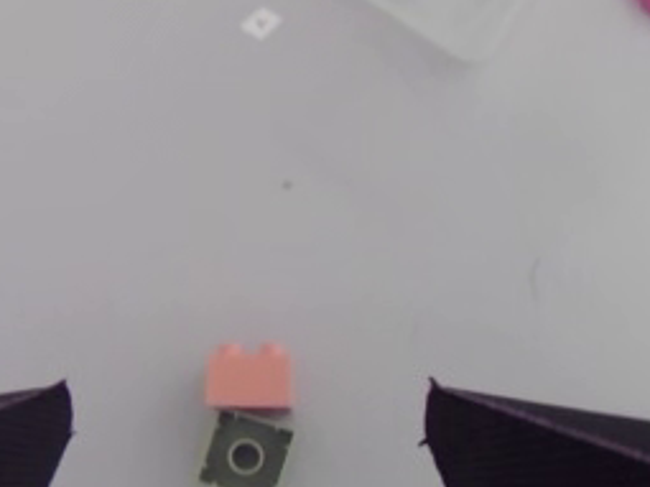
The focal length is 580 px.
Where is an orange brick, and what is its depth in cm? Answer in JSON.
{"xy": [253, 370], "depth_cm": 20.6}
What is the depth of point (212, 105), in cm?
28.0
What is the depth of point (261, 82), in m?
0.282
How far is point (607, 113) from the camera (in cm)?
26.1
